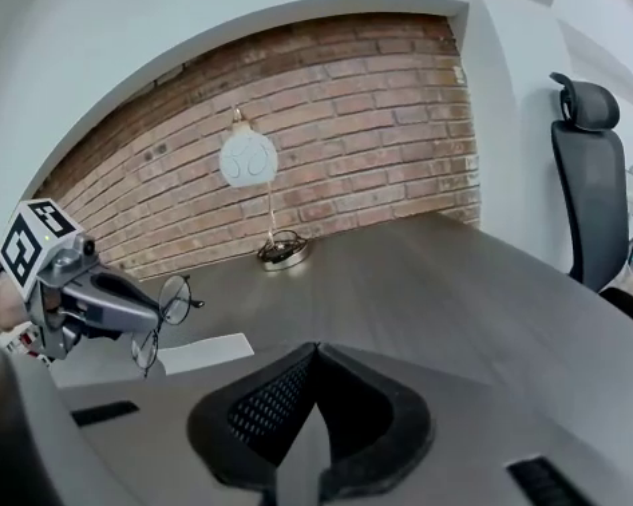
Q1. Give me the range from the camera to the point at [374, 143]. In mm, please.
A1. 559 millimetres

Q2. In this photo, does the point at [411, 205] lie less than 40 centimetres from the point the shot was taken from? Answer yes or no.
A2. no

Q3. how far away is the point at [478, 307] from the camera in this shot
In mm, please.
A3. 231 millimetres

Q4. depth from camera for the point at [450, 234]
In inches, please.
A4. 17.5 inches

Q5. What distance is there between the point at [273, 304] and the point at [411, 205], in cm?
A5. 53.8 centimetres

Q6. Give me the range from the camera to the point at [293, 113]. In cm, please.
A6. 52.6 centimetres

